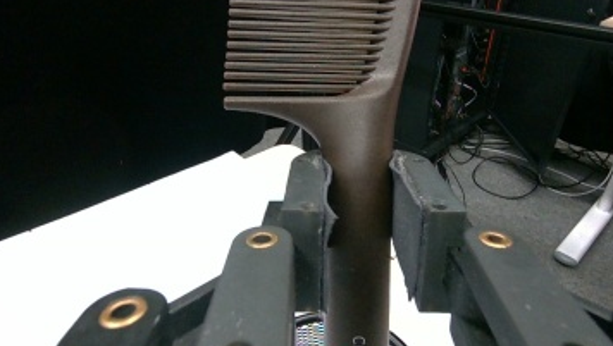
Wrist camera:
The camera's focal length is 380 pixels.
Which has the lower depth value, pixel (443, 30) or pixel (381, 274)? pixel (381, 274)
Is a brown comb visible? Answer yes or no. Yes
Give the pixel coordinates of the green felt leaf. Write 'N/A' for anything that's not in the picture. N/A
Estimate the real-world distance between pixel (124, 281) and pixel (539, 4). Measure in centimetres. Just the number. 166
